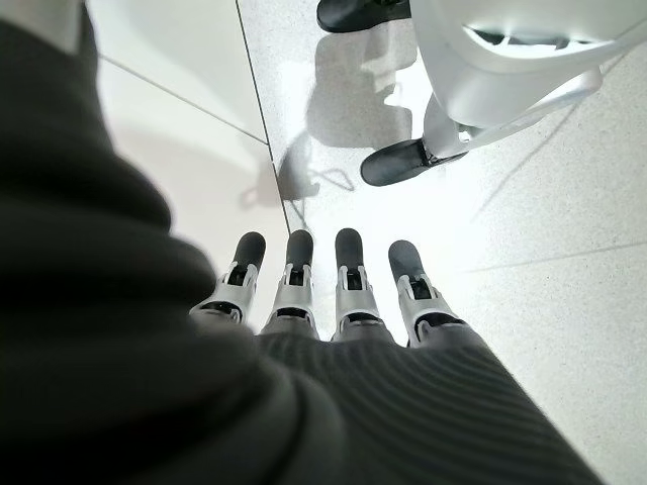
1. The spot at pixel column 428, row 160 is how far from the camera? Round it. Reply in plain English.
It's 45cm away.
2. i need the depth for the spot at pixel column 576, row 206
Round it. Reply in plain English.
It's roughly 45cm from the lens.
3. Out of the spot at pixel column 633, row 291 and the spot at pixel column 197, row 35, which one is the farther away? Reply in plain English.
The farther one is the spot at pixel column 633, row 291.
4. Distance of the spot at pixel column 327, row 188 from camera < 100cm? (Y/N)
Y
5. How far is the spot at pixel column 428, row 160 located from the spot at pixel column 613, row 299? Round it. Reply in plain English.
Straight line: 37cm.
